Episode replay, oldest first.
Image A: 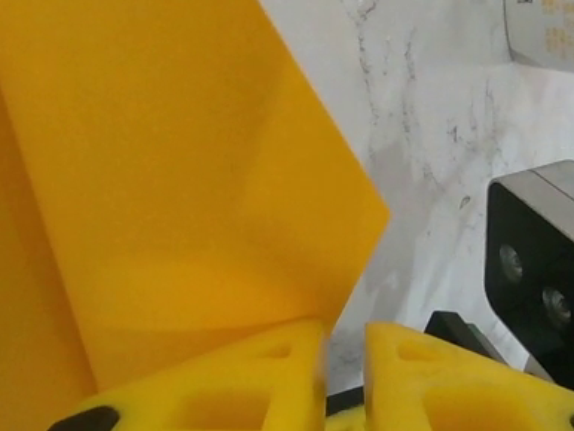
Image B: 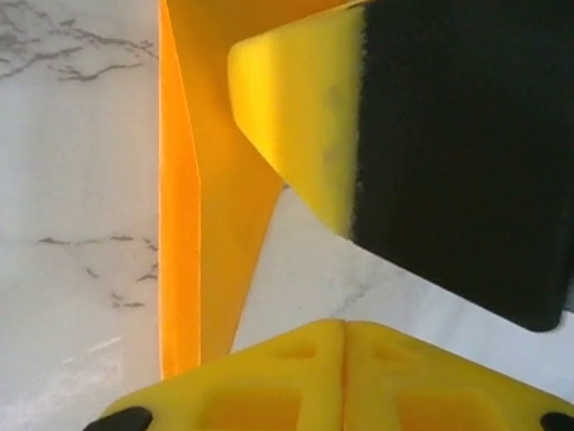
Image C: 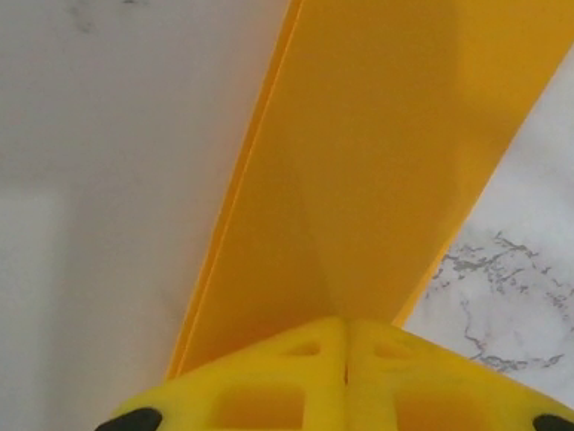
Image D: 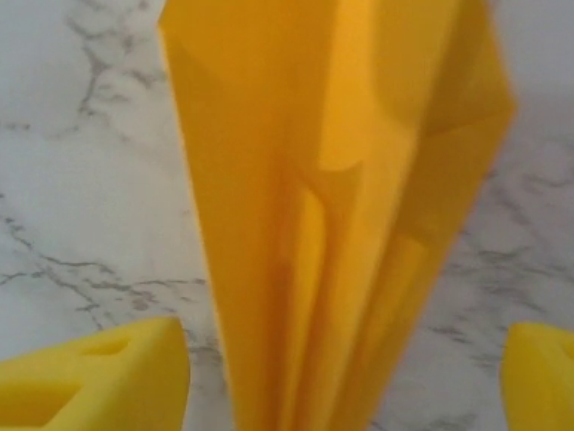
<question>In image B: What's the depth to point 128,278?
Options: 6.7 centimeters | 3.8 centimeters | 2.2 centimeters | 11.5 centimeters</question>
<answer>11.5 centimeters</answer>
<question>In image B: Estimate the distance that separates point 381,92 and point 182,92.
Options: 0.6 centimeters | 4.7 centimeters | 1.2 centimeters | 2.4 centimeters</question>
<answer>4.7 centimeters</answer>
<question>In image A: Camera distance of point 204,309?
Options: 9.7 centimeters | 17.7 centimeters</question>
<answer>9.7 centimeters</answer>
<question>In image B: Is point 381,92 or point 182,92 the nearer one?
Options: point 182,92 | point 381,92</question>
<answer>point 381,92</answer>
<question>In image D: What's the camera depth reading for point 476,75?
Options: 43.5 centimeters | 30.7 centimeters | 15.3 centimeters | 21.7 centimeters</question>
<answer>15.3 centimeters</answer>
